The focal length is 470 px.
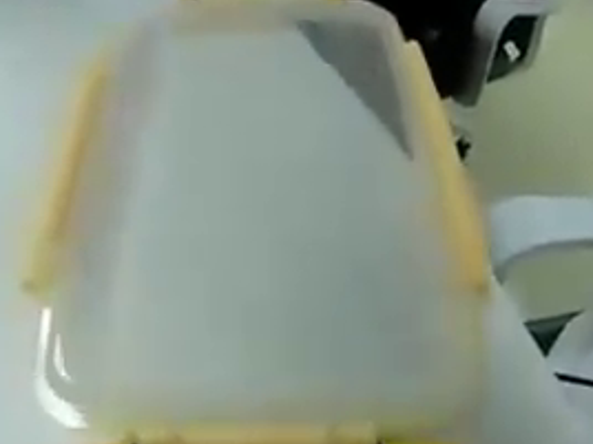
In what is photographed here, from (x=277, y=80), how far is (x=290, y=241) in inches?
2.93

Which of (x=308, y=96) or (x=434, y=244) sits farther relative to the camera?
(x=308, y=96)

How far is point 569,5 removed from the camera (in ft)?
6.472

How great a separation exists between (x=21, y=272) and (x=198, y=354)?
0.073 meters

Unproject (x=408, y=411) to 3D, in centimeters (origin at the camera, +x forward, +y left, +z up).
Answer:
(12.2, -3.2, -5.3)

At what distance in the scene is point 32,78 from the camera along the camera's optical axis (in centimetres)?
20.4

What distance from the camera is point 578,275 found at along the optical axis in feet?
3.526

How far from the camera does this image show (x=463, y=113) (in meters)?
1.330

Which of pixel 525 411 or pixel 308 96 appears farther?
pixel 308 96

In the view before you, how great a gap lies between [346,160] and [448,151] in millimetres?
38

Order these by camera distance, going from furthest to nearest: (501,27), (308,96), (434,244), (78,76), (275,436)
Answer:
(501,27), (78,76), (308,96), (434,244), (275,436)

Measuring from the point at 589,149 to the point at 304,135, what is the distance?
5.058 ft

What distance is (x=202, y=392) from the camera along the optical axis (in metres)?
0.122

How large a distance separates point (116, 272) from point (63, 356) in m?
0.032

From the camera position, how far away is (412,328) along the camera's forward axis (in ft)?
0.443

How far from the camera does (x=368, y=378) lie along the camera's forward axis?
126 mm

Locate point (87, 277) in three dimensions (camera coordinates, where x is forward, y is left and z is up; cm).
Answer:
(13.8, 6.6, -1.8)

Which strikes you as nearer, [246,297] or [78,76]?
[246,297]

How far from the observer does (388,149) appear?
0.558 ft

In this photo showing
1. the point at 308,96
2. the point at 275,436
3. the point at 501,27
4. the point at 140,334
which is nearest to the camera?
the point at 275,436

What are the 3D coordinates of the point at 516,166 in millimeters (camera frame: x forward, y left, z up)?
(1239, -639, 160)

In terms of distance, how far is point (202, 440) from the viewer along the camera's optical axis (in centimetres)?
10.5

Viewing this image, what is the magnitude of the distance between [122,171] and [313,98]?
0.259 ft
